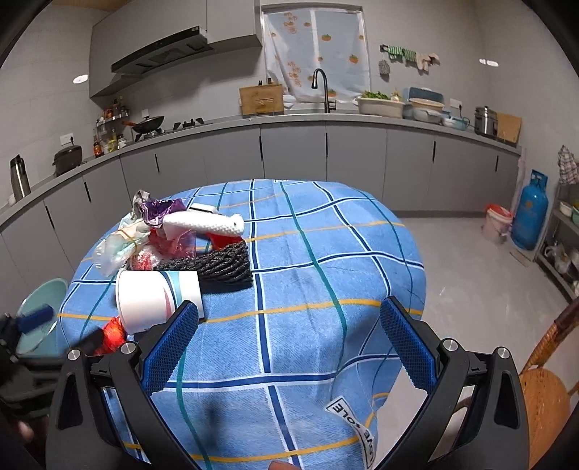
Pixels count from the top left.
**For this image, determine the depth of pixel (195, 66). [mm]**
1494 mm

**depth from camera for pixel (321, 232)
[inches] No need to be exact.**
14 in

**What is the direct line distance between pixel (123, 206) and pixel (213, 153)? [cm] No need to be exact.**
95 cm

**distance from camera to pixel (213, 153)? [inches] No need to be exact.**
56 in

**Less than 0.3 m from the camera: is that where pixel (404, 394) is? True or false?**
False

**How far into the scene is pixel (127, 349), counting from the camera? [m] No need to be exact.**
0.06 m

